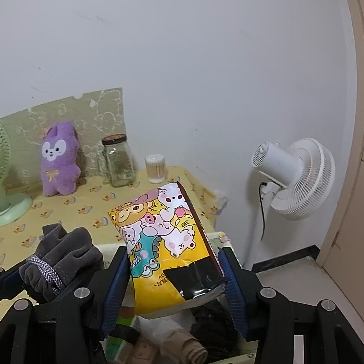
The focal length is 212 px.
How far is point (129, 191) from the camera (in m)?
0.567
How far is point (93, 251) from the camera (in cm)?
13.0
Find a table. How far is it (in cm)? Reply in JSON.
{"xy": [15, 237], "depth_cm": 40.2}
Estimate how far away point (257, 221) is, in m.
0.917
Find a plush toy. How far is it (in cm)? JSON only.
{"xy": [60, 160], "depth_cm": 54.3}
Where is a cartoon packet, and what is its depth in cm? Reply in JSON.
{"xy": [165, 237], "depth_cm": 11.0}
